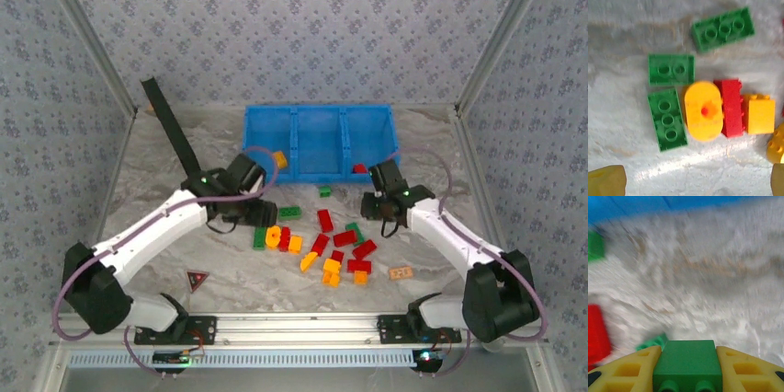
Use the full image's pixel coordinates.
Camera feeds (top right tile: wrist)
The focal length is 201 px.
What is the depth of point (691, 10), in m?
0.22
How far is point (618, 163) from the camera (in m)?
0.23
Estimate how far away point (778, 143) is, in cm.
24.4
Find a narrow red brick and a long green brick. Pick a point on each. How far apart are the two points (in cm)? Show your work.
Narrow red brick: pixel (732, 107), depth ≈ 21.4 cm
Long green brick: pixel (667, 119), depth ≈ 21.8 cm
Offset in the image plane ≈ 7.2 cm
Depth offset = 21.8 − 21.4 = 0.4 cm
Total distance = √(offset in the image plane² + depth offset²) = √(7.2² + 0.4²) = 7.2 cm
